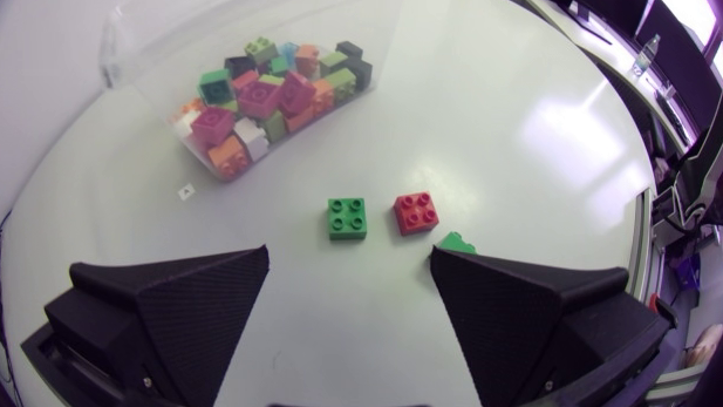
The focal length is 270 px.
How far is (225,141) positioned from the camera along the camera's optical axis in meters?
0.20

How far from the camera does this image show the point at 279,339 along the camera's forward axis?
0.634ft

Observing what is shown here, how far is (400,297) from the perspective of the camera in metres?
0.22

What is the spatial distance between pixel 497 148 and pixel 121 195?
47.2 cm

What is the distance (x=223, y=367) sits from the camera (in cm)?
6.5

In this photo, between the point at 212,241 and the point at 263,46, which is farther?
the point at 212,241

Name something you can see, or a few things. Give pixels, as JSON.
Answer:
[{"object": "clear container", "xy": [123, 47]}]

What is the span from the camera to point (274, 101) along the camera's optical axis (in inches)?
8.29

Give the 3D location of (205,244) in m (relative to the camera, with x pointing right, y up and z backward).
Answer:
(-0.147, -0.041, -0.219)

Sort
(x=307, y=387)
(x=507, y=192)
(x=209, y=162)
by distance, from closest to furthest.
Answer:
(x=307, y=387) → (x=209, y=162) → (x=507, y=192)

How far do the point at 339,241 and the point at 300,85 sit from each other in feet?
0.48

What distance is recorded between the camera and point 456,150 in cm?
28.5

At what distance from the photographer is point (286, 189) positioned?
249mm

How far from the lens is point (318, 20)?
0.537ft

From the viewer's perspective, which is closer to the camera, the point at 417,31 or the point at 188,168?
the point at 188,168

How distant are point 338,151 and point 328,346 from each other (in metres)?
0.19

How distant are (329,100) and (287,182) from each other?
0.10 metres

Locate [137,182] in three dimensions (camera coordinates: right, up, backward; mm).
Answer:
(-269, 20, -236)
